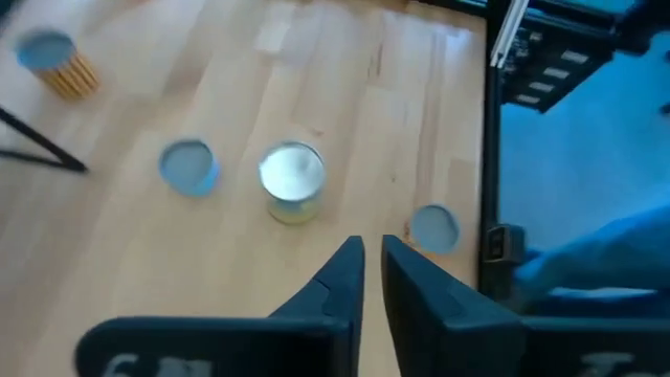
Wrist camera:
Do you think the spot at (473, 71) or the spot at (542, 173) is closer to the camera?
spot at (473, 71)
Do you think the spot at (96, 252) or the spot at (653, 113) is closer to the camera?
spot at (96, 252)
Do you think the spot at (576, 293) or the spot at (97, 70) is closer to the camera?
spot at (97, 70)
